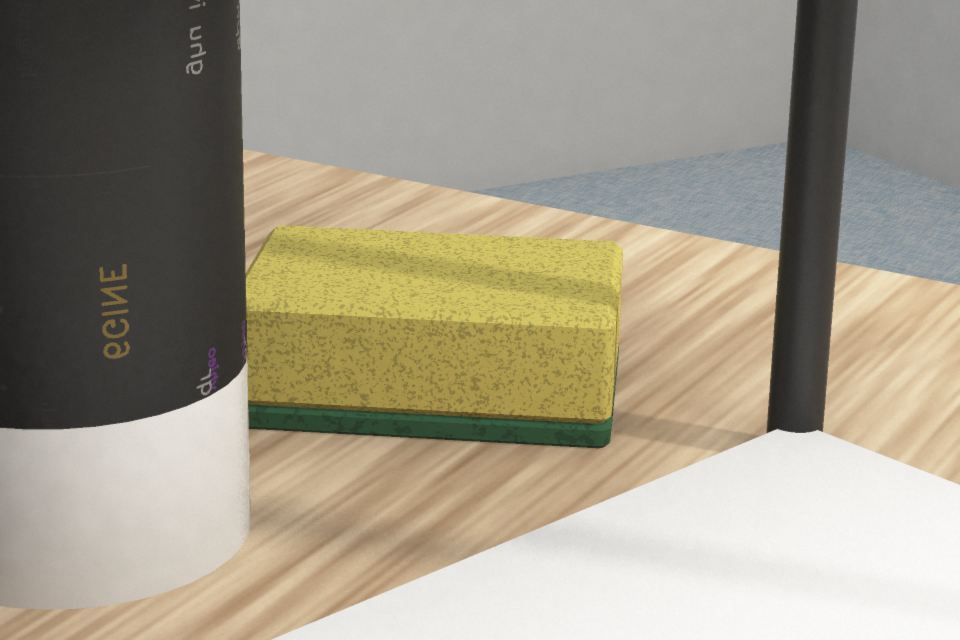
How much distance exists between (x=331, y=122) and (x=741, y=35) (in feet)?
2.690

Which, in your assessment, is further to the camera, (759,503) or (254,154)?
(254,154)

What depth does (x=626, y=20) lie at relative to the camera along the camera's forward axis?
3717mm

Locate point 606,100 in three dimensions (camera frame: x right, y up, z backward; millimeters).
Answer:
(220, 382, -3750)

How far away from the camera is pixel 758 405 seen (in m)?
0.543

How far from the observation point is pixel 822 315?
19.61 inches

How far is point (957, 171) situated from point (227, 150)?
3.413m

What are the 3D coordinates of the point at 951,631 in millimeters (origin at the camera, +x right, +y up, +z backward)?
(92, -61, -419)

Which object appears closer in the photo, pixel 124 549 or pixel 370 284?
pixel 124 549

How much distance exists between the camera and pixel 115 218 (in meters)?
0.412

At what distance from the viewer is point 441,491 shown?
0.493 m

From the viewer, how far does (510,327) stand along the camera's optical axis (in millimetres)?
507

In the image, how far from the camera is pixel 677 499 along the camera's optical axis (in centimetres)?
47.3

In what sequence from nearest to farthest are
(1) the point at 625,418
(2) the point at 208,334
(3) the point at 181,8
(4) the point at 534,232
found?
(3) the point at 181,8, (2) the point at 208,334, (1) the point at 625,418, (4) the point at 534,232

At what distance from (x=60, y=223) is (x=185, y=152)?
0.028 meters

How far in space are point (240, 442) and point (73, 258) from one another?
65 millimetres

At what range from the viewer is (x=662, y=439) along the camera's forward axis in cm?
52.3

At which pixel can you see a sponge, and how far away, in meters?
(434,335), 0.510 meters
